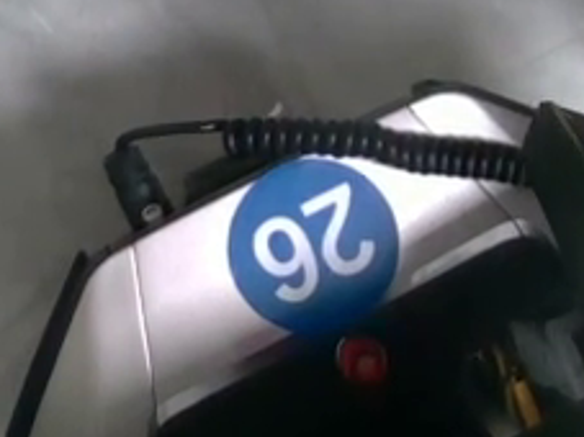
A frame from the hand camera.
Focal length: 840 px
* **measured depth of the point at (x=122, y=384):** 0.45 metres
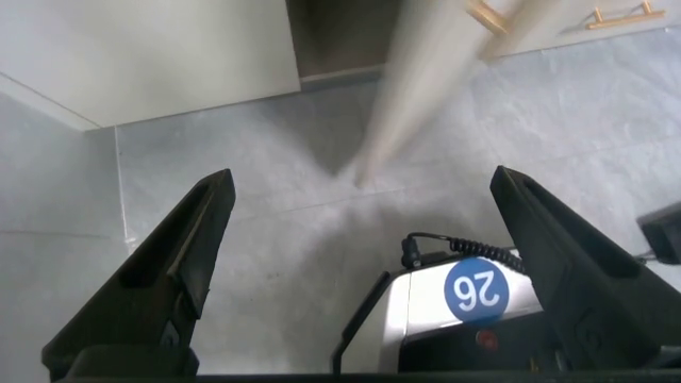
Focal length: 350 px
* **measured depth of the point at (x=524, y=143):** 0.81 metres
